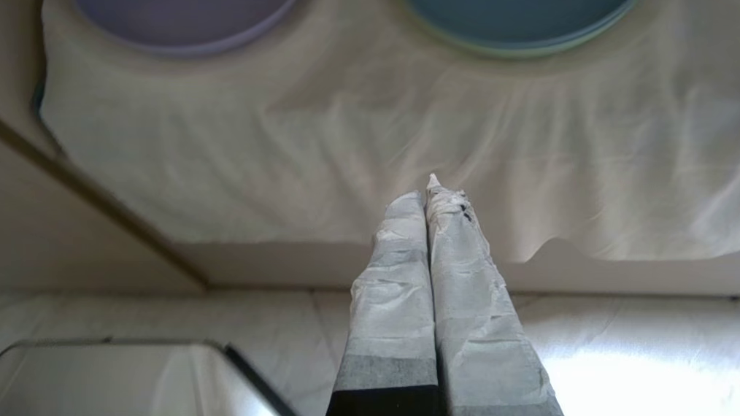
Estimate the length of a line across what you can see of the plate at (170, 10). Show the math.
Actual span ≈ 16.1 cm
Edge pixels: (81, 10), (288, 10)
Span in pixels = 288 − 81 = 207 px
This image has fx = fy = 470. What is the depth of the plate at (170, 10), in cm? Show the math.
Distance = focal length × actual span ÷ span in pixels = 470 × 16.1 ÷ 207 = 36.6 cm
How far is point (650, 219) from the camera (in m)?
0.415
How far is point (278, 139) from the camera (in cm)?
37.4
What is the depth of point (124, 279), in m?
0.695
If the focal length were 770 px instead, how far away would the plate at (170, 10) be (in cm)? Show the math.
Distance = focal length × actual span ÷ span in pixels = 770 × 16.1 ÷ 207 = 59.9 cm
